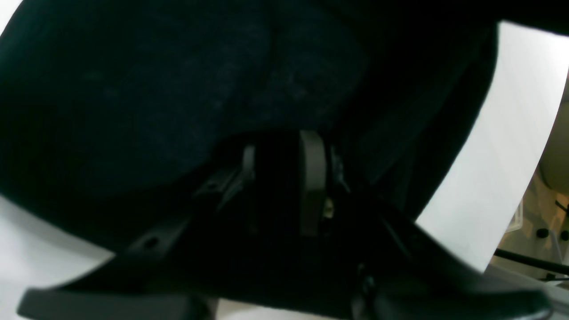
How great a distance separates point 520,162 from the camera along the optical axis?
0.182m

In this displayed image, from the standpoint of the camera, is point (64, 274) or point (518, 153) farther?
point (518, 153)

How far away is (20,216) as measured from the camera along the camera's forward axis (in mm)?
84

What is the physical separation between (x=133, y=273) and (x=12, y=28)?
92 millimetres

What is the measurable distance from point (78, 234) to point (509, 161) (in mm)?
258

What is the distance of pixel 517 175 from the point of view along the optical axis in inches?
7.13

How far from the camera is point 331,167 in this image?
0.293ft

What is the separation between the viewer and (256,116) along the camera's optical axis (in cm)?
11.2

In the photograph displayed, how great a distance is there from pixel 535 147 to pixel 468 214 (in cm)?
9.0

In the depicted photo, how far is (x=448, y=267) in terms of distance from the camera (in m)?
0.054

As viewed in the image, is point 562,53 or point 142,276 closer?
point 142,276

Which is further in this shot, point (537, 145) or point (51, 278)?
point (537, 145)

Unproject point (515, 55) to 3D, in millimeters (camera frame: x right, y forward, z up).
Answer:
(165, 173, 78)

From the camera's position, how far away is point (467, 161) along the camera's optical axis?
0.161 m

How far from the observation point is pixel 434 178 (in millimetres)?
141

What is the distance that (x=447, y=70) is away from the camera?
145 millimetres

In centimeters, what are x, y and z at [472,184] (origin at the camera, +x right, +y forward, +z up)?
(12.5, 16.4, -1.5)

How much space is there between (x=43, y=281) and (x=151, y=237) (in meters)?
0.068

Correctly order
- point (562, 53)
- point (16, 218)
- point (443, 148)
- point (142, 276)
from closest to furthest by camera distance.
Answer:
point (142, 276), point (16, 218), point (443, 148), point (562, 53)

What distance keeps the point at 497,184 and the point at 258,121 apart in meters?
0.179

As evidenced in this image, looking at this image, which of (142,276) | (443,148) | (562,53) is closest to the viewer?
(142,276)

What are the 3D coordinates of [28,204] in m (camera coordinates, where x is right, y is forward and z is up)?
(-0.092, 0.084, -0.015)

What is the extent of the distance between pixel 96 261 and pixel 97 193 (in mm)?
26
